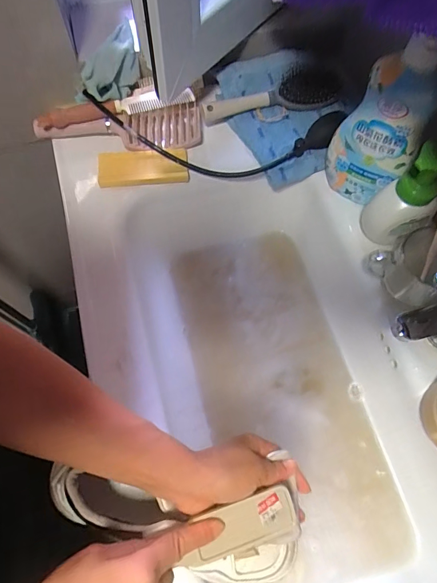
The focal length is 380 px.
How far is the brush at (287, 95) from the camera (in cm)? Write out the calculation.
Edges: (201, 104), (339, 84)
True span across the view ≈ 23.0 cm
Apparent span = √((339 − 201)² + (104 − 84)²) = 139 px
Depth = focal length × true span / apparent span = 380 × 23.0 / 139 = 62.9 cm
